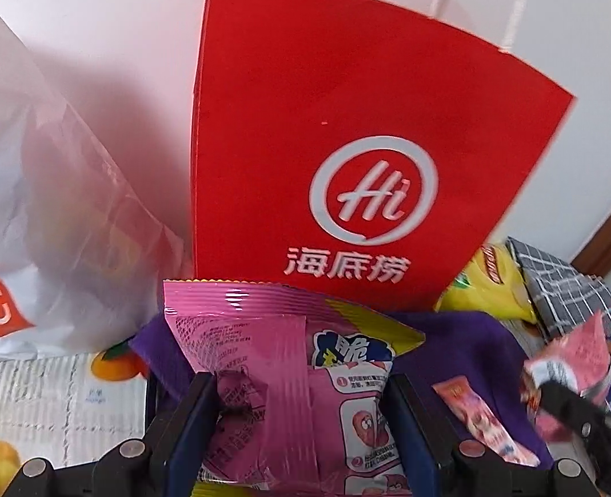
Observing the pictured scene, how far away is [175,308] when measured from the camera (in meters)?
0.122

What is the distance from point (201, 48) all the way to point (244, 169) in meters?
0.074

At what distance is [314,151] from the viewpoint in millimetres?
193

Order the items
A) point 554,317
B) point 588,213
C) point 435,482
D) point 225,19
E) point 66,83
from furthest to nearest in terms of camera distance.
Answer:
point 588,213 > point 554,317 > point 66,83 > point 225,19 > point 435,482

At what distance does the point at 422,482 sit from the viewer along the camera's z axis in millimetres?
68

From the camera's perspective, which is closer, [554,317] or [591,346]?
[591,346]

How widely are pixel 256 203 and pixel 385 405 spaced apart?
0.147 metres

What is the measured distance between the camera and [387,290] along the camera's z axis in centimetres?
28.8

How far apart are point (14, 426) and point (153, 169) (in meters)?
0.251

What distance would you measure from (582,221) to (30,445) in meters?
0.786

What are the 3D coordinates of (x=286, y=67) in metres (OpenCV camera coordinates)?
(-0.009, -0.088, 0.154)

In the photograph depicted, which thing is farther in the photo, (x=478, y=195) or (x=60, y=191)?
(x=478, y=195)

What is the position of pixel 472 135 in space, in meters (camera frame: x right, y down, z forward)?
(0.102, -0.072, 0.193)

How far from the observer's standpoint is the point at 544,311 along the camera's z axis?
361 mm

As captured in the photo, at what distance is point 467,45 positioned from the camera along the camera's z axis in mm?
151

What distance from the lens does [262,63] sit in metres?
0.151

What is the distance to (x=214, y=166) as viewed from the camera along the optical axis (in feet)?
0.617

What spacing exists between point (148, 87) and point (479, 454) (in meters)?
0.292

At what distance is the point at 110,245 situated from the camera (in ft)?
0.677

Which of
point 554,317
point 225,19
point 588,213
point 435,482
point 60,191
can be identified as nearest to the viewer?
point 435,482

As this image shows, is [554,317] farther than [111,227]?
Yes

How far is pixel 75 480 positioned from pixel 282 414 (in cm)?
6.1

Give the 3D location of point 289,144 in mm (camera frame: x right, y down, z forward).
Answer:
(-9, -57, 187)
